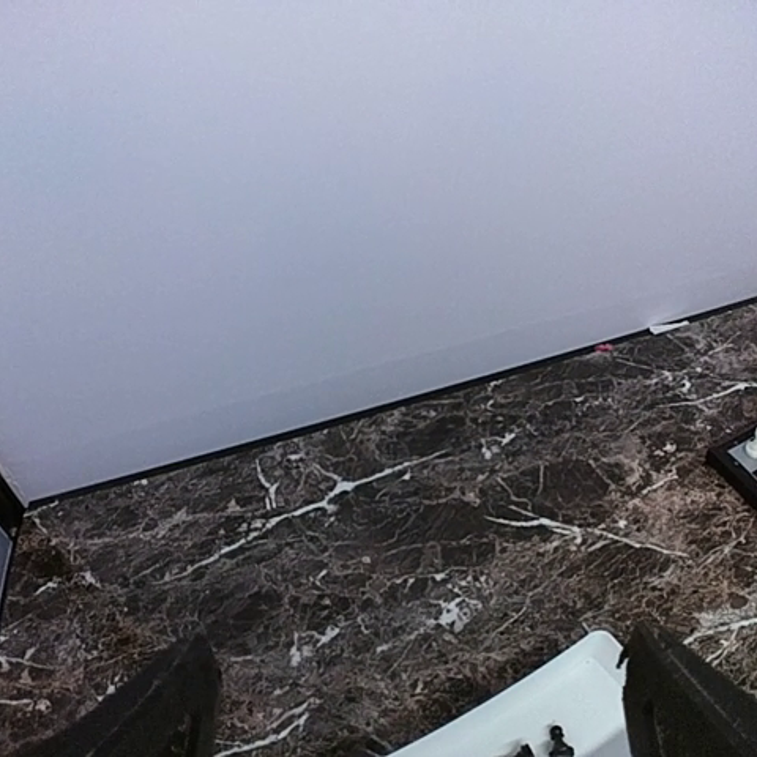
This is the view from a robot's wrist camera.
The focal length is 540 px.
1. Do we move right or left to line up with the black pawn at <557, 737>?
right
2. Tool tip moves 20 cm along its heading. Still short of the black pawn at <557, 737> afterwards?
Nope.
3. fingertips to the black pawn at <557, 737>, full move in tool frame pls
8.8 cm right, 22.6 cm down and 10.1 cm forward.
